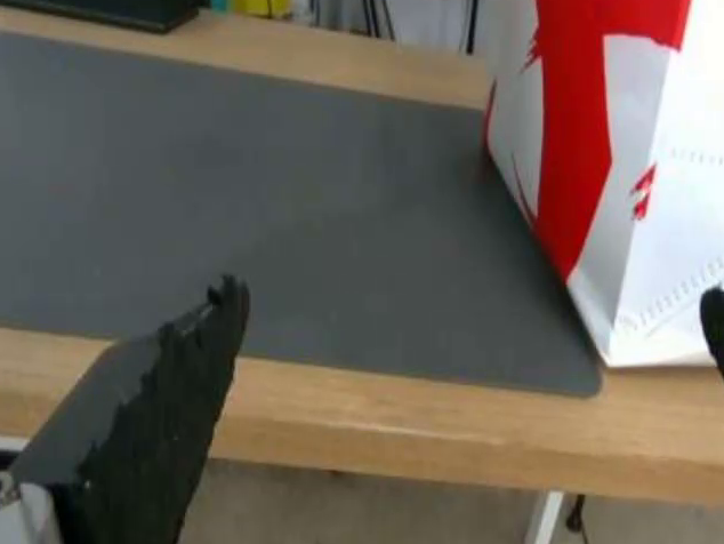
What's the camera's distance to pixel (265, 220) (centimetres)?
38.9 cm
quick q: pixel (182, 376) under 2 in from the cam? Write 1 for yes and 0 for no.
0
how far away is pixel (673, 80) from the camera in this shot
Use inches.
9.5 in
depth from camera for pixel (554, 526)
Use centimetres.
126.6 cm
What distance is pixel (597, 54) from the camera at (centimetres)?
26.6 cm
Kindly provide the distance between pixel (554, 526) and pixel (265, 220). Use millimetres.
1132 mm
